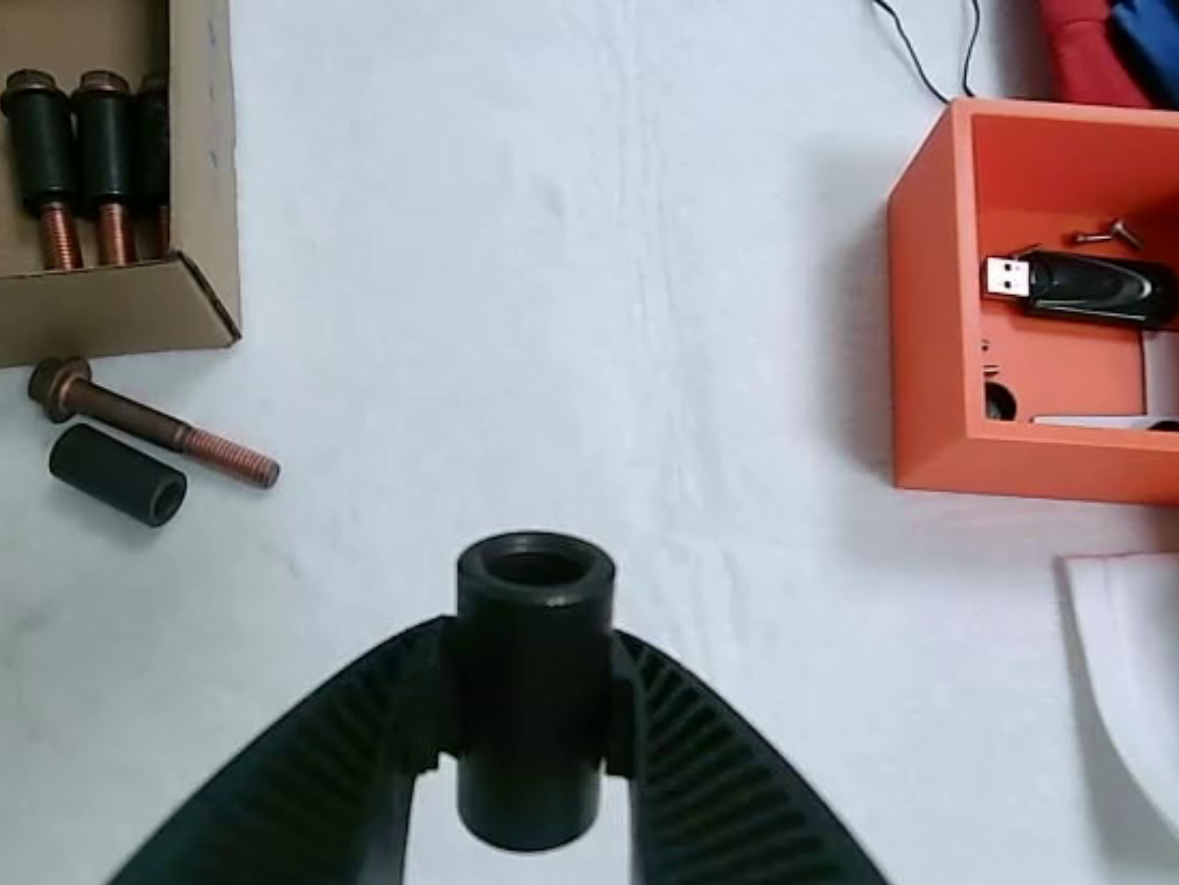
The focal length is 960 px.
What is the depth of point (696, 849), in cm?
9.4
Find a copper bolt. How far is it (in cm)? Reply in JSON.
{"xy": [168, 430], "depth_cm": 28.6}
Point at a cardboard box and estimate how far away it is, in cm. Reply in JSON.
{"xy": [26, 321], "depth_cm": 27.5}
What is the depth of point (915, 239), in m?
0.294
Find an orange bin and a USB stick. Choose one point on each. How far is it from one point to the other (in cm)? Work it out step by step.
Orange bin: pixel (922, 321), depth ≈ 28.6 cm
USB stick: pixel (1081, 280), depth ≈ 30.2 cm
Difference across the image ≈ 5.8 cm
Depth difference = 30.2 - 28.6 = 1.6 cm
Total distance = √(difference across the image² + depth difference²) = √(5.8² + 1.6²) = 6.0 cm
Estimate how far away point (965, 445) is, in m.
0.257
